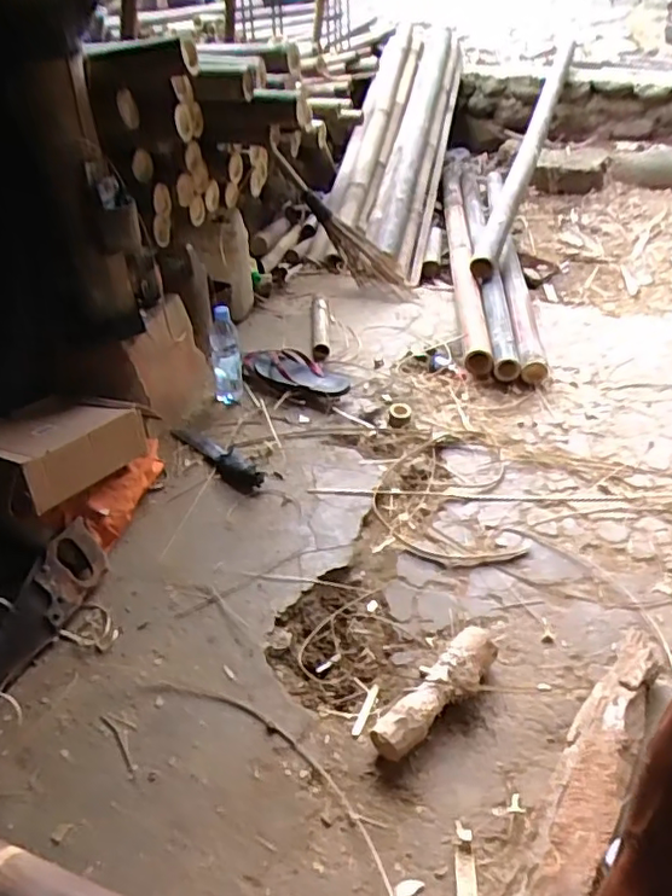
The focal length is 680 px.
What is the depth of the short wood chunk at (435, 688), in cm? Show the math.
Edges: (491, 637), (379, 756)
True span ≈ 25.2 cm
Apparent span = √((491 - 379)² + (756 - 637)²) = 163 px
Depth = focal length · true span / apparent span = 680 · 25.2 / 163 = 105.1 cm
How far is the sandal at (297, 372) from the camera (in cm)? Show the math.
Edges: (244, 356), (351, 386)
True span ≈ 27.9 cm
Apparent span = √((351 - 244)² + (386 - 356)²) = 111 px
Depth = focal length · true span / apparent span = 680 · 27.9 / 111 = 170.9 cm
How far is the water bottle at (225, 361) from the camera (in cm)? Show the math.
Edges: (223, 304), (228, 405)
True span ≈ 23.6 cm
Apparent span = √((228 - 223)² + (405 - 304)²) = 101 px
Depth = focal length · true span / apparent span = 680 · 23.6 / 101 = 158.9 cm
